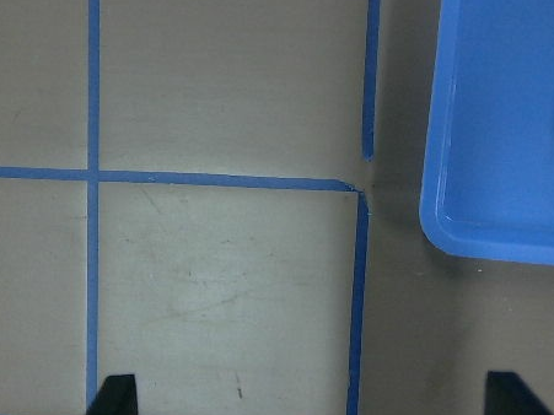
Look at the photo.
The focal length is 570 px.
* **3D dist the point at <462, 367> to the point at <7, 154>:** 450mm
* **depth reading for the point at <118, 244>:** 518mm
* **lens-to-point at <292, 68> distance:** 483mm
